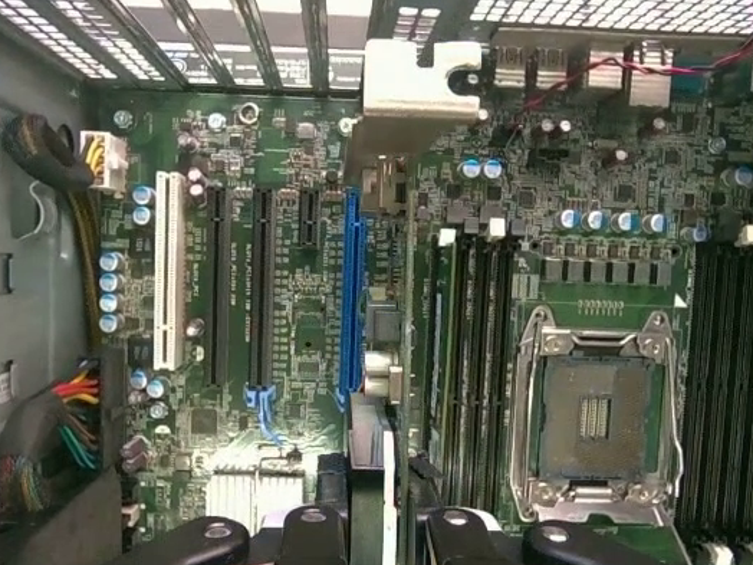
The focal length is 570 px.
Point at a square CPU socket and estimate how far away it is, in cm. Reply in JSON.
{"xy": [599, 411], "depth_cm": 26.4}
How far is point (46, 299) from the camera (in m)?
0.225
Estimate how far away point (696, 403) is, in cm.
26.4
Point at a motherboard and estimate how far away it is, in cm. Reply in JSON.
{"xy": [558, 250], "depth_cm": 26.0}
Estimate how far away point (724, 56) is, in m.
0.237
